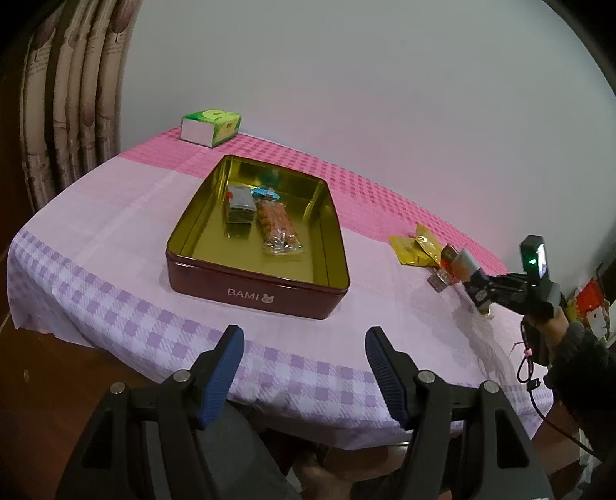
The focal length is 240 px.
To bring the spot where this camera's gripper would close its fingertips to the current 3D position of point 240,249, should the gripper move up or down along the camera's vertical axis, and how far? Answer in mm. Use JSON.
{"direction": "up", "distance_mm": 53}

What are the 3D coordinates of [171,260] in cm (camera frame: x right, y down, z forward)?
(-11.3, -0.4, 17.8)

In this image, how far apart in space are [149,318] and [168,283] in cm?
4.5

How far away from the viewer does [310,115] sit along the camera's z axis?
520 mm

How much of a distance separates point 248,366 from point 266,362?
1.7cm

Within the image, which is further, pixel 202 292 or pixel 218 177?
pixel 218 177

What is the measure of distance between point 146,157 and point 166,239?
0.822ft

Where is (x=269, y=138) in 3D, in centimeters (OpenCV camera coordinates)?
(-9.4, -34.6, 57.6)

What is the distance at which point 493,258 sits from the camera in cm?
64.8

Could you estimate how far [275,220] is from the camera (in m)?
0.301

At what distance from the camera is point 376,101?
466 millimetres

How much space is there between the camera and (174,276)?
191mm

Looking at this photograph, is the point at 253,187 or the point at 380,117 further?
the point at 380,117

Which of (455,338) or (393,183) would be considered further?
(393,183)

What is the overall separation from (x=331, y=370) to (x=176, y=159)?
0.438 m

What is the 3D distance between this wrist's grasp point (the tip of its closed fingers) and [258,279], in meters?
0.079

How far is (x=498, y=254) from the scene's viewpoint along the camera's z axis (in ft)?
2.231

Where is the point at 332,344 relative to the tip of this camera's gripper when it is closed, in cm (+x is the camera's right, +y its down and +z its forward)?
(2.9, 4.6, 9.9)

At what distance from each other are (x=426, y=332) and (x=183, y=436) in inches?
12.53

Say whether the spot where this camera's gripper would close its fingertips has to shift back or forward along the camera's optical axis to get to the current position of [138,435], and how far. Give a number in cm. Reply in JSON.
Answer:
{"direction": "back", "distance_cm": 8.2}

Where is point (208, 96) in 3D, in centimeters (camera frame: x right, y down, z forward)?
(-26.9, -47.3, 49.8)

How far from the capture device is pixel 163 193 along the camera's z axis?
298mm

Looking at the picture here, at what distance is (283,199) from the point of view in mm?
379

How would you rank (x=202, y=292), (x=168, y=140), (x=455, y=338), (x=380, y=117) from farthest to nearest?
(x=380, y=117) > (x=168, y=140) > (x=455, y=338) > (x=202, y=292)

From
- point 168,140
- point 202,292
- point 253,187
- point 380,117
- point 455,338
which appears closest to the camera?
point 202,292

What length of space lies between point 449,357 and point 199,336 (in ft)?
1.031

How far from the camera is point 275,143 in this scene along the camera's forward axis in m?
0.576
